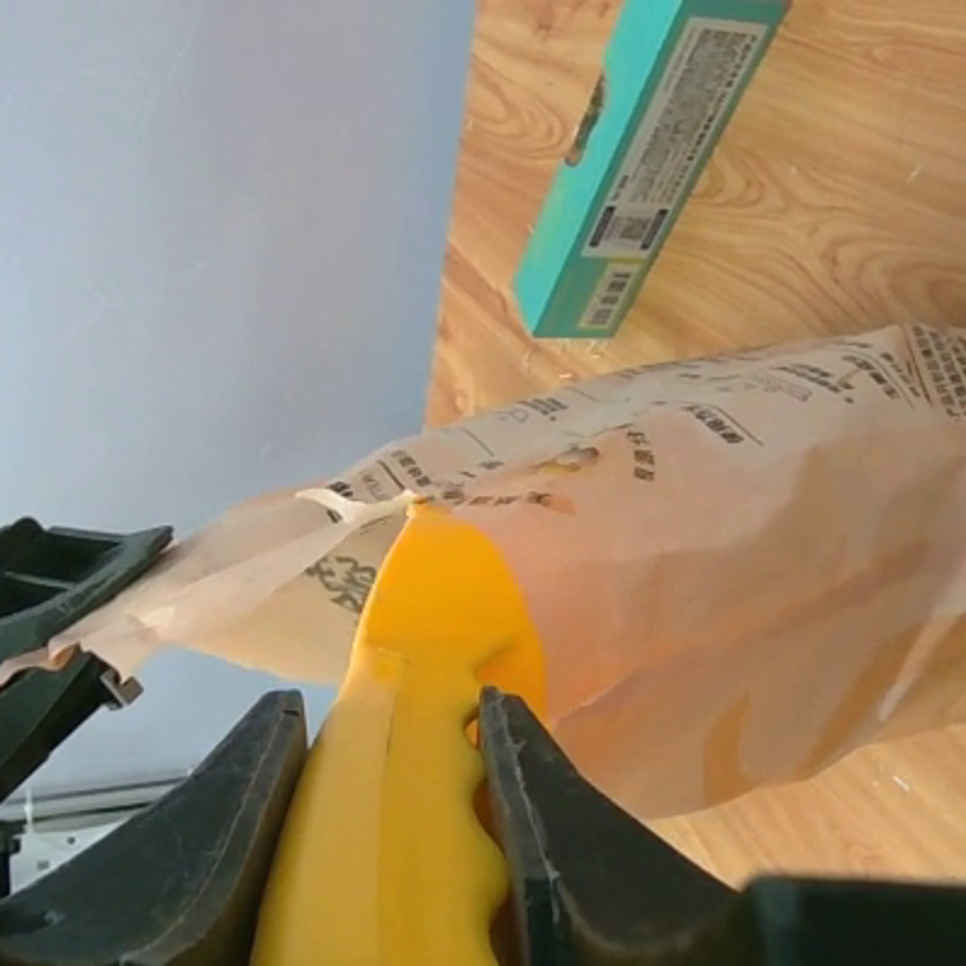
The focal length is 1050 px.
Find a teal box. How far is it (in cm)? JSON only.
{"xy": [687, 47], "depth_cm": 41.8}
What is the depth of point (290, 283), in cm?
80.7
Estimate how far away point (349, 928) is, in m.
0.081
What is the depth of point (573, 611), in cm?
22.1
